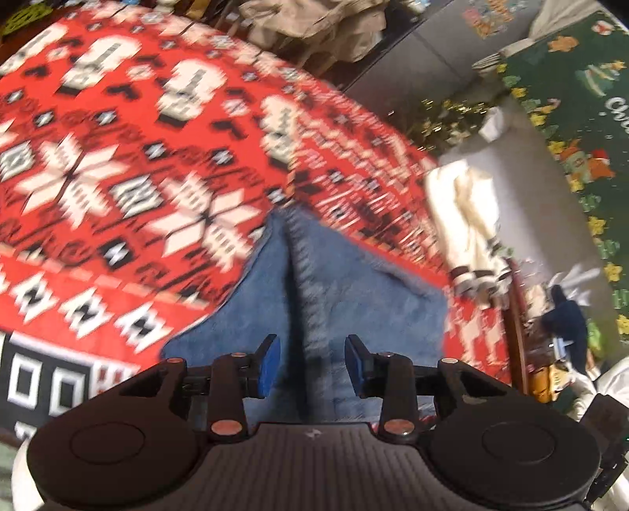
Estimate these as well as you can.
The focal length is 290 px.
The straight-line distance between the jeans at (315, 282) and the cream sweater at (468, 223) is 16 inches.
Relative to the jeans at (315, 282), the cream sweater at (468, 223) is further back by 10 inches.
The point at (298, 174) has a depth from the camera of 13 inches.
